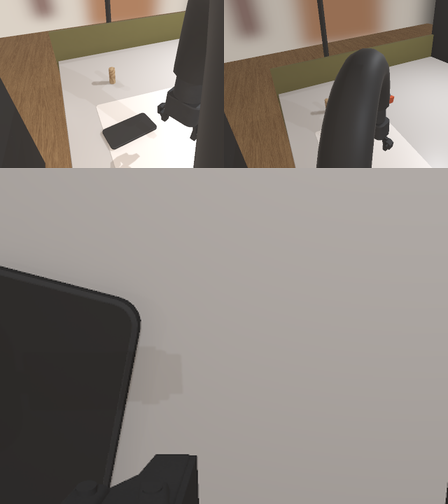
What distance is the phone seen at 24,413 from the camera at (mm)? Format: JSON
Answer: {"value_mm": 234}
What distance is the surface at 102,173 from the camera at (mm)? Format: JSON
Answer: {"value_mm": 208}
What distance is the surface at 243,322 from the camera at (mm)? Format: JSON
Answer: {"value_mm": 218}
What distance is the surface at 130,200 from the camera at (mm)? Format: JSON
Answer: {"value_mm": 210}
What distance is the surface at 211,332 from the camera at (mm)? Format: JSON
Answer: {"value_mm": 221}
